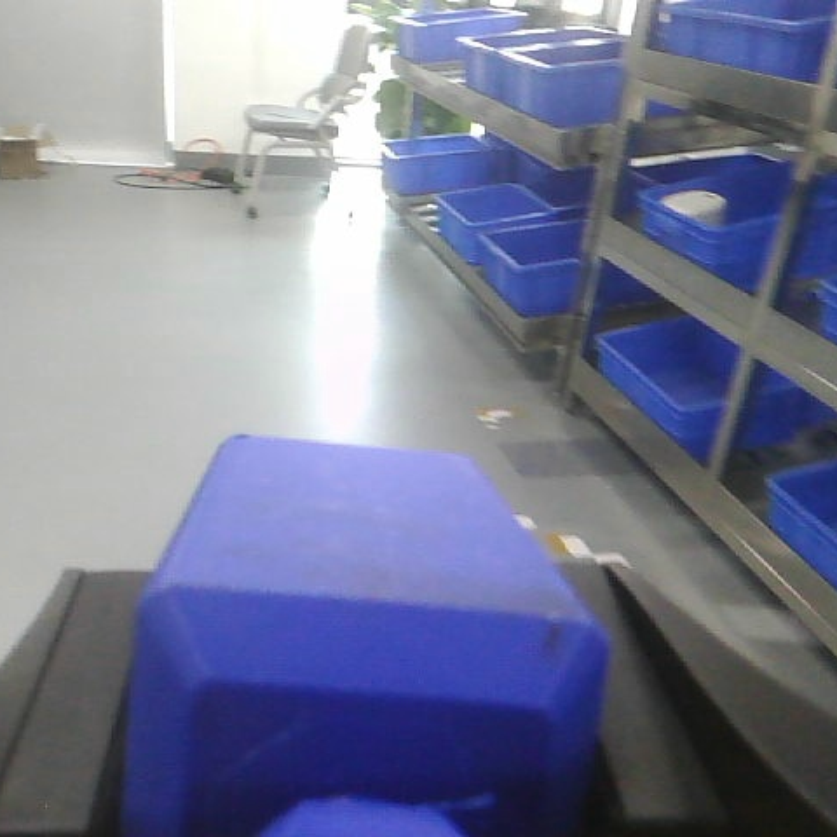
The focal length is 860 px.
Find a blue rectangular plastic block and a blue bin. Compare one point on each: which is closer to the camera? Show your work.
Blue rectangular plastic block: at (356, 626), depth ~ 7.3 cm
Blue bin: at (546, 269), depth ~ 246.6 cm
Depths: 7.3 < 246.6
Closer to the camera: blue rectangular plastic block
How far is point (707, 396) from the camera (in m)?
2.09
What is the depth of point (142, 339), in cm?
267.8
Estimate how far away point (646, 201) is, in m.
2.05
